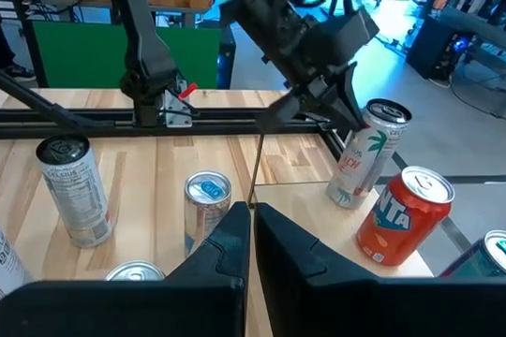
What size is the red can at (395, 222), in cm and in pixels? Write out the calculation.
Real size: about 12.6 cm
Opposite edges: (366, 253), (440, 175)
Size in pixels = sqrt((440 - 366)^2 + (253 - 175)^2) = 108 px
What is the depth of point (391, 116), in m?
0.362
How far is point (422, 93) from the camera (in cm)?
282.9
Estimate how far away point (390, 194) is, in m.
0.335
